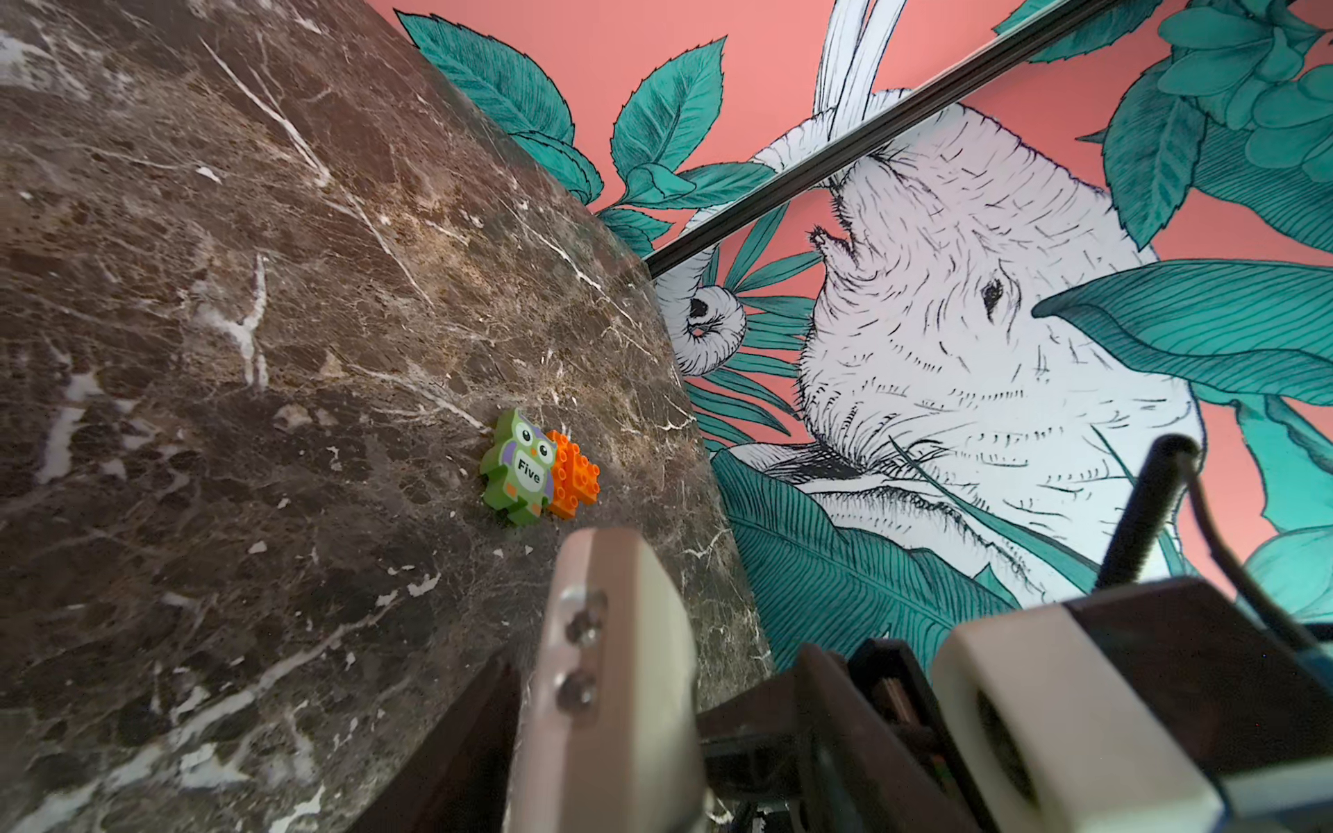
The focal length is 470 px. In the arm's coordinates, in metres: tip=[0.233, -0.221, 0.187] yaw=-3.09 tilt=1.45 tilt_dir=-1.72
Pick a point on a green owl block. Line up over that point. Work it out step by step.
Green owl block: at (521, 458)
Going straight down, the gripper lands at: (184, 804)
Error right in the image ≈ 0.075 m
Error up in the image ≈ 0.190 m
Image right, in the arm's axes = (cos(yaw), sin(yaw)) = (cos(-3.09), sin(-3.09)) = (-0.999, -0.052)
Image up, in the arm's axes = (-sin(yaw), cos(yaw)) = (0.052, -0.999)
Move = error right × image right + error up × image up = 0.075 × (-0.999, -0.052) + 0.190 × (0.052, -0.999) = (-0.065, -0.194) m
New position = tip + move = (0.233, -0.221) + (-0.065, -0.194) = (0.168, -0.415) m
Length of the move = √((-0.065)² + (-0.194)²) = 0.205 m
Lined up already (within 0.02 m)? 0.205 ≥ 0.02, so no
